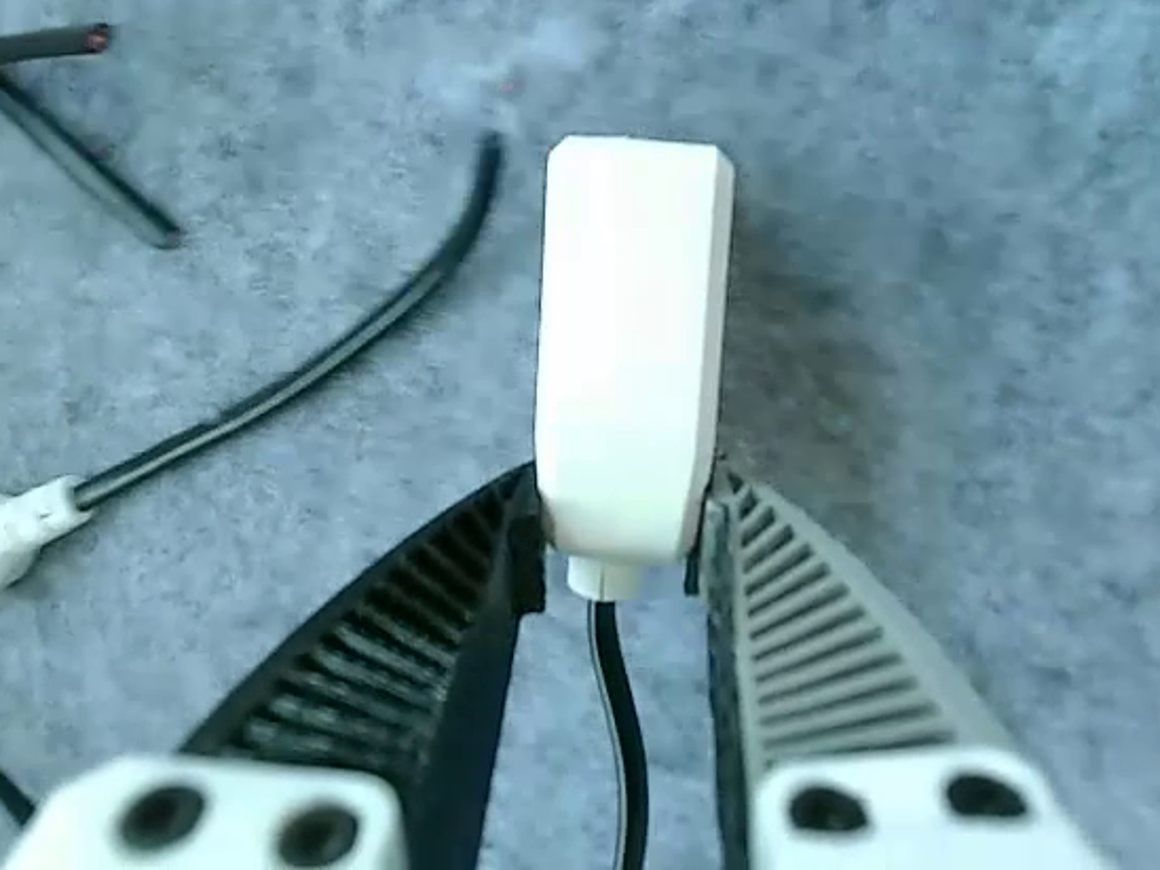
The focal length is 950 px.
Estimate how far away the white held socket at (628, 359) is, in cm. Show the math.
Real span ≈ 5.4 cm
Edges: (616, 575), (642, 140)
Span in pixels = √((642 - 616)² + (575 - 140)²) = 436 px
Depth = focal length · real span / span in pixels = 950 · 5.4 / 436 = 11.8 cm
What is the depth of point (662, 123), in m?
0.135
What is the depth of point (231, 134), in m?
0.160
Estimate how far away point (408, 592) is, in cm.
10.1
